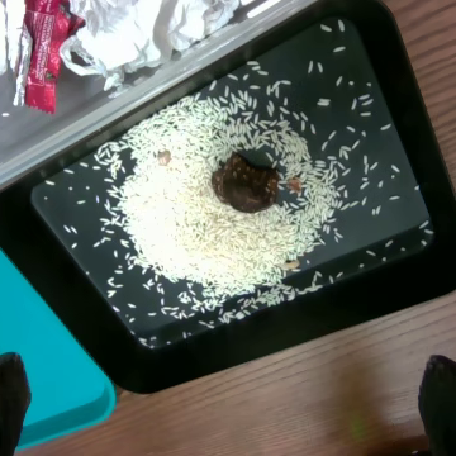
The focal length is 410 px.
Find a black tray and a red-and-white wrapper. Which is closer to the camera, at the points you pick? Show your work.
Black tray: pixel (404, 283), depth ≈ 28.0 cm
Red-and-white wrapper: pixel (41, 77), depth ≈ 22.1 cm
Depths: 22.1 < 28.0
Answer: red-and-white wrapper
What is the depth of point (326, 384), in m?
0.353
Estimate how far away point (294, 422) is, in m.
0.378
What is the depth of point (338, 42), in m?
0.234
